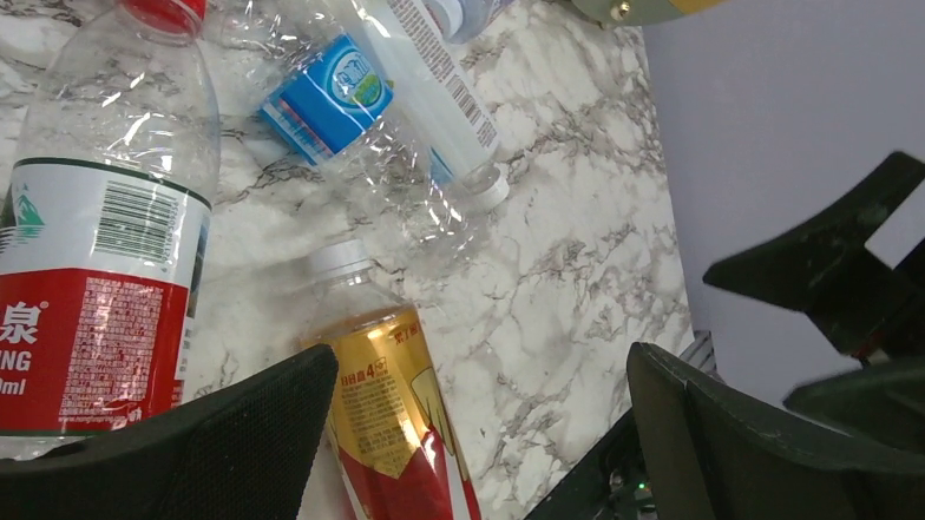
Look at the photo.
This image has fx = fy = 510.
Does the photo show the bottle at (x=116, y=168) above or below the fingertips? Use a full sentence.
The bottle at (x=116, y=168) appears above the fingertips in the photo.
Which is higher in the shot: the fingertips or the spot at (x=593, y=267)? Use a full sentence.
In the shot, the spot at (x=593, y=267) appears higher than the fingertips.
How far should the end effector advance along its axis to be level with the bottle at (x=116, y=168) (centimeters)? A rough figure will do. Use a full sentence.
Moving straight along its axis, the tool tip reaches the level of the bottle at (x=116, y=168) after 7 centimeters.
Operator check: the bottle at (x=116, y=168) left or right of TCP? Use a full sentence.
To reach the bottle at (x=116, y=168), the hand has to go left.
